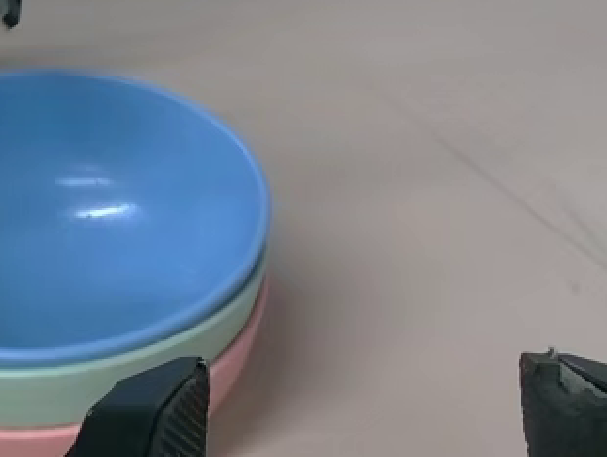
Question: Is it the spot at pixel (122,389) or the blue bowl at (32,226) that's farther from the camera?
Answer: The blue bowl at (32,226) is deeper.

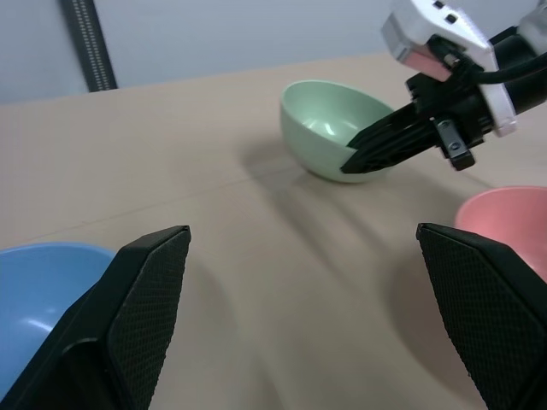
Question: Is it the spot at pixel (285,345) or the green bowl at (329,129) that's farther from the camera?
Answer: The green bowl at (329,129) is deeper.

